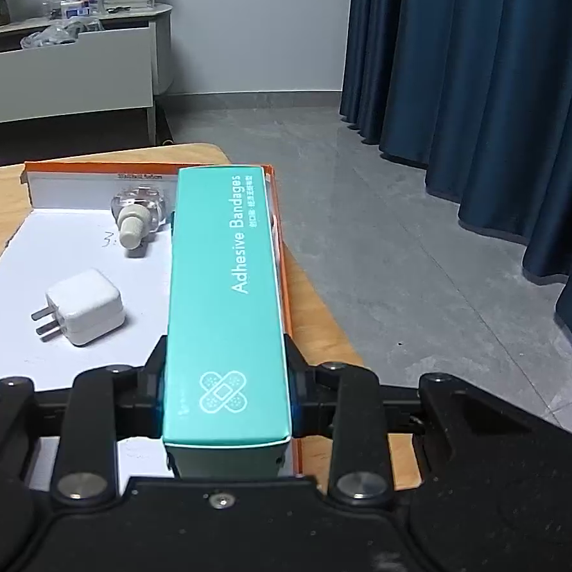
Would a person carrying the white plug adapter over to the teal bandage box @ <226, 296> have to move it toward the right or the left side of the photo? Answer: right
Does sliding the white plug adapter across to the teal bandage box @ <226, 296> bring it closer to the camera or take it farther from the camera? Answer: closer
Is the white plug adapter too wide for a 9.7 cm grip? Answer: nope
